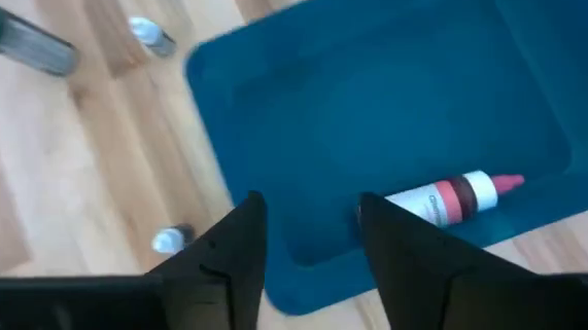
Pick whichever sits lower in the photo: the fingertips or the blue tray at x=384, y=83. the fingertips
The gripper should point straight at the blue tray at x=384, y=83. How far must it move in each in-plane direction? 7.3 cm right, 0.8 cm up
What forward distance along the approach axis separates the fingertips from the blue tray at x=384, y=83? 18.0 cm
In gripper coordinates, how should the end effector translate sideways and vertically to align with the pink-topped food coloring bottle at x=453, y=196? 10.6 cm right, 5.6 cm down
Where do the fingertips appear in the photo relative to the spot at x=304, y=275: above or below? above
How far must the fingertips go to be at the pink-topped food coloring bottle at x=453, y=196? 15.9 cm
